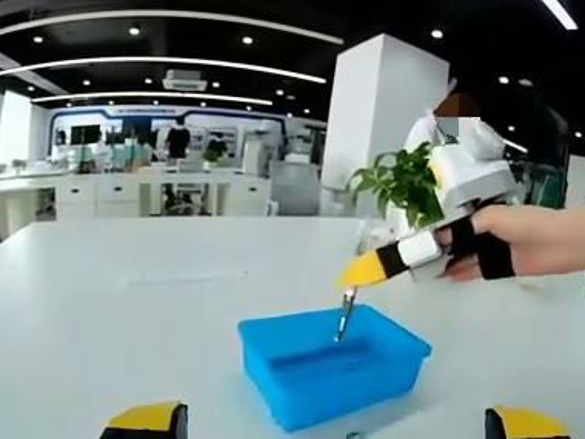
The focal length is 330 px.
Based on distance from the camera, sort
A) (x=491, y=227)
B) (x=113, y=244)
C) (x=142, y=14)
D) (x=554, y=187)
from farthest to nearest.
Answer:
(x=142, y=14) → (x=554, y=187) → (x=113, y=244) → (x=491, y=227)

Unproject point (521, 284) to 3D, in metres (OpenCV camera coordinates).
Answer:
(0.575, 0.155, 0.660)

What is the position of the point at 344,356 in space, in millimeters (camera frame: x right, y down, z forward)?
(58, 161, 353)

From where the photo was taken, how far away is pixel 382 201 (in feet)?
2.705

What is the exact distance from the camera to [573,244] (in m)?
0.183

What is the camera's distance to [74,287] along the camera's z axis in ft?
1.532

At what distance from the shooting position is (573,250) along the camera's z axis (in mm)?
185

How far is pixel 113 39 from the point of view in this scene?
3.634 meters

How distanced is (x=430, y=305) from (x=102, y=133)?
595.0 cm

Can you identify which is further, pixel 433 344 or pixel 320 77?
pixel 320 77

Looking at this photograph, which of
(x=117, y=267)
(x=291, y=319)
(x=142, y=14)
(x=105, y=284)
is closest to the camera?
(x=291, y=319)

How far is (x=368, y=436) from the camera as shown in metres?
0.230

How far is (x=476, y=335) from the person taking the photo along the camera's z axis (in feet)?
1.357

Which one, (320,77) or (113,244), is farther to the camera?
(320,77)

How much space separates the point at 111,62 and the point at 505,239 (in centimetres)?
583.9

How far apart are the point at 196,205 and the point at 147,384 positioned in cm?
414.1

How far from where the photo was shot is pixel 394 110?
10.561 ft

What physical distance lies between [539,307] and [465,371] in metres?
0.363

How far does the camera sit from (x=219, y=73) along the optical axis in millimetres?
4949

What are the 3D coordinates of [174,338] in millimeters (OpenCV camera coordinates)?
(-152, 143, 369)

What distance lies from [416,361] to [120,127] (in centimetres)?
592.4

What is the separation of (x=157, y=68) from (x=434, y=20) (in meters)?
4.281

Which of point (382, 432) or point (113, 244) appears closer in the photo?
point (382, 432)
